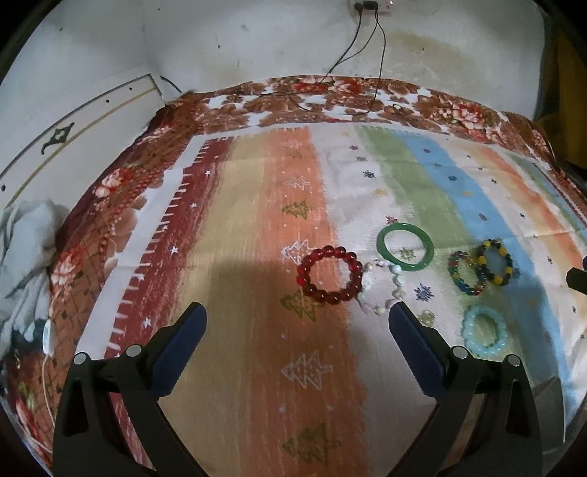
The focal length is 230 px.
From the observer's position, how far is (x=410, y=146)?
0.454m

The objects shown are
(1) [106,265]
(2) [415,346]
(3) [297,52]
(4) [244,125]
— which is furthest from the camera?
(3) [297,52]

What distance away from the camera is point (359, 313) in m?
0.206

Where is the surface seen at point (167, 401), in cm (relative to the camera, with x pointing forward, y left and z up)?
(14.1, 11.7, -14.4)

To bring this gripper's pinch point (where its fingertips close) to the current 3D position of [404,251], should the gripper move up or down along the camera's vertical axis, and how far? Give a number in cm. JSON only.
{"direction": "up", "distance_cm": 2.3}

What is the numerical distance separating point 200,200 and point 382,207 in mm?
286

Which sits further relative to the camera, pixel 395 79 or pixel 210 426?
pixel 395 79

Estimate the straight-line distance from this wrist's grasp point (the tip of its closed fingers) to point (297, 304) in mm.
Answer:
90

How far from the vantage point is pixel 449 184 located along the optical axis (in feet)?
1.166

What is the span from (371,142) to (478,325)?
0.428 meters

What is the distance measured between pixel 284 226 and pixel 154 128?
2.298ft

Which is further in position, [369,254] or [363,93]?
[363,93]

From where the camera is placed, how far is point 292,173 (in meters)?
0.376

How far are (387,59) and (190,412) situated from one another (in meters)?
1.174

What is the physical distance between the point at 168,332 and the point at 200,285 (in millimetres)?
168

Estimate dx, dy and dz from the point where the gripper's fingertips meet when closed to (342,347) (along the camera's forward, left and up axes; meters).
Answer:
(0.053, -0.041, -0.059)

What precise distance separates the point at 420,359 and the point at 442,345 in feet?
0.034

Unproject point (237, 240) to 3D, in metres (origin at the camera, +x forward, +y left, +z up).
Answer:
(0.277, 0.076, 0.002)

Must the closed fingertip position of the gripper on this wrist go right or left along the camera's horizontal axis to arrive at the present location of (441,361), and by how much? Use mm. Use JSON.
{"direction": "right", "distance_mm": 50}

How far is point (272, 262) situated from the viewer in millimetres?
253

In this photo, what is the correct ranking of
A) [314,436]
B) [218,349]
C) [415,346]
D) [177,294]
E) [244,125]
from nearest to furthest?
[415,346]
[314,436]
[218,349]
[177,294]
[244,125]

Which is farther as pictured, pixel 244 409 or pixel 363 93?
pixel 363 93

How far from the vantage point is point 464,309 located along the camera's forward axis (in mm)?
195

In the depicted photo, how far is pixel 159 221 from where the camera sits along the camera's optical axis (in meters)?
0.310

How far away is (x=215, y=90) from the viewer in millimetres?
779

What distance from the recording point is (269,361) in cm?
17.6

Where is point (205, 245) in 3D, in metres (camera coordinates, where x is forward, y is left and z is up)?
(0.275, 0.118, -0.004)
